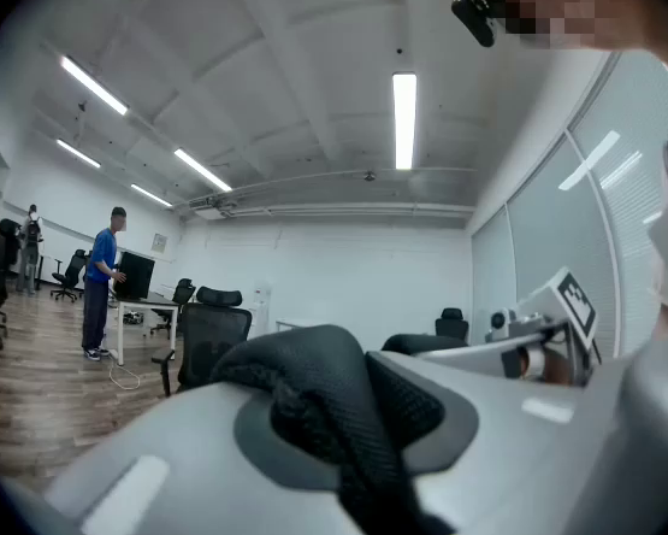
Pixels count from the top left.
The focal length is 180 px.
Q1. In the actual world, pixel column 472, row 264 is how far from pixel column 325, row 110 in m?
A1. 3.37 m.

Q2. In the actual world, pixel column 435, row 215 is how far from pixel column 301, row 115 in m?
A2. 2.74 m.

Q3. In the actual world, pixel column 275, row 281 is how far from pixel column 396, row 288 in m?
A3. 2.45 m.

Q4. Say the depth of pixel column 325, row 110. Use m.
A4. 2.22 m.

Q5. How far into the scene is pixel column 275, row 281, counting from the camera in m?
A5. 3.78 m.

